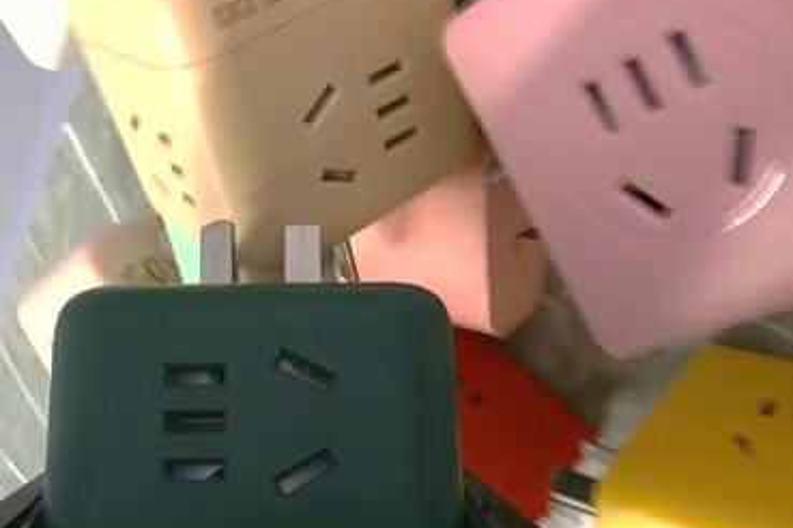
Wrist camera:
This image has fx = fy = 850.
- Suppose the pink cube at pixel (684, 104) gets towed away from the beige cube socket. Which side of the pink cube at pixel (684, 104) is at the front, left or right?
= right
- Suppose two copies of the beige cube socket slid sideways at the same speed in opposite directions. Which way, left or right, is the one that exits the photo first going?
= left
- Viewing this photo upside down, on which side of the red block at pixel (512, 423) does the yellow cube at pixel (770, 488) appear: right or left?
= left
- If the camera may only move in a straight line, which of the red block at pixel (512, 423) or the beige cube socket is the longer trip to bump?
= the red block
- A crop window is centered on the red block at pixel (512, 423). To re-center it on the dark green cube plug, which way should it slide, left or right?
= left
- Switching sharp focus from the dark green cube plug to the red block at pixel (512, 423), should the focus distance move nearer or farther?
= farther
